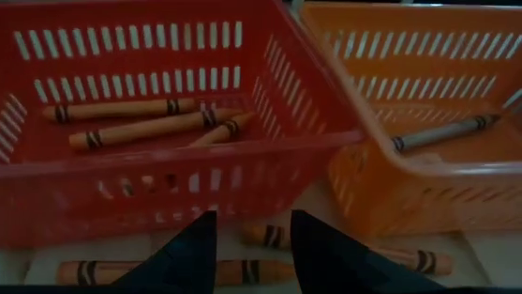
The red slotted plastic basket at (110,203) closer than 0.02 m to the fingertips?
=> no
